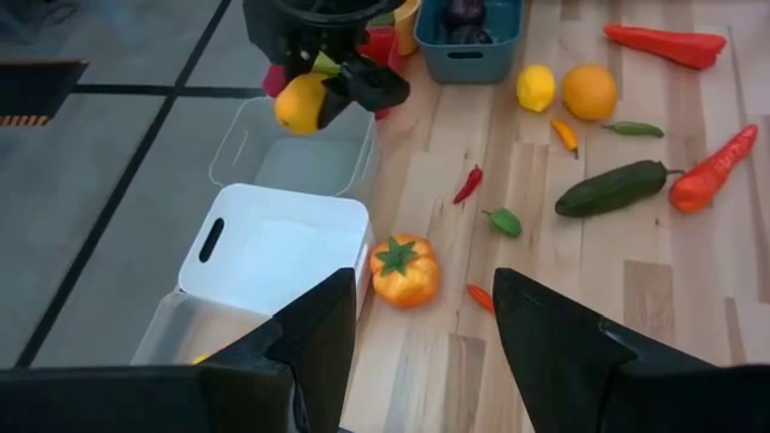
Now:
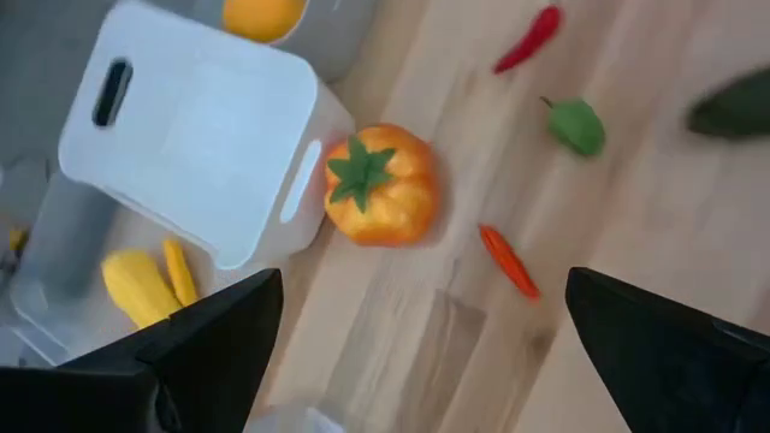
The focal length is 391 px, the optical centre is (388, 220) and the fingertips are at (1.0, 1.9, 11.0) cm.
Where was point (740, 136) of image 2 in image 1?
[586, 215]
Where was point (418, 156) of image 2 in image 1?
[427, 245]
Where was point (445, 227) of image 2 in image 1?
[446, 291]
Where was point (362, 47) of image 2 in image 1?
[372, 198]
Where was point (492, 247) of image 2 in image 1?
[477, 296]
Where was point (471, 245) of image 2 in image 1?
[464, 299]
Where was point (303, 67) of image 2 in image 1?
[358, 205]
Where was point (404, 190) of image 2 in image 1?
[425, 262]
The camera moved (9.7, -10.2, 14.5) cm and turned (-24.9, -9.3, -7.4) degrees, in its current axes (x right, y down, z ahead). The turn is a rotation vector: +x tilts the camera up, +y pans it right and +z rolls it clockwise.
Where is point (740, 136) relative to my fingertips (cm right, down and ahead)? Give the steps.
Match in image 1: (586, 215)
Lens distortion: small
Corrected for the turn = (586, 215) rotated by (24.9, 9.3, 7.4) degrees = (711, 59)
Parallax in y = 59 − 136 = -77 px
Pixels from centre = 59 − 220 = -161 px
Depth = (focal length × move down − pixels from centre × move ahead) ÷ parallax = (391 × (-10.2) − (-161) × 14.5) ÷ (-77) = (-3988.2 − (-2334.5)) ÷ (-77) = -1653.7 ÷ (-77) = 21.5 cm
Right of the camera ≈ 19.6 cm
Down from the camera ≈ -4.7 cm
Offset = (right, down, depth) − fingertips = (19.6, -4.7, 21.5) − (1.0, 1.9, 11.0) = (18.6, -6.6, 10.5) cm
Between the fingers? no
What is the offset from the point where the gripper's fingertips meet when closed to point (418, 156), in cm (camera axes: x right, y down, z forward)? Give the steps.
Match in image 1: (427, 245)
Lens distortion: small
Corrected for the turn = (427, 245) rotated by (24.9, 9.3, 7.4) degrees = (507, 76)
Parallax in x = 507 − 418 = 89 px
Pixels from centre = 507 − 388 = 119 px
Depth = (focal length × move right − pixels from centre × move ahead) ÷ parallax = (391 × 9.7 − 119 × 14.5) ÷ 89 = (3792.7 − 1725.5) ÷ 89 = 2067.2 ÷ 89 = 23.2 cm
Right of the camera = (x − centre x) × depth ÷ focal length = (418 − 388) × 23.2 ÷ 391 = 1.8 cm
Down from the camera = (y − centre y) × depth ÷ focal length = (156 − 220) × 23.2 ÷ 391 = -3.8 cm
Offset = (right, down, depth) − fingertips = (1.8, -3.8, 23.2) − (1.0, 1.9, 11.0) = (0.8, -5.7, 12.2) cm
Between the fingers? no
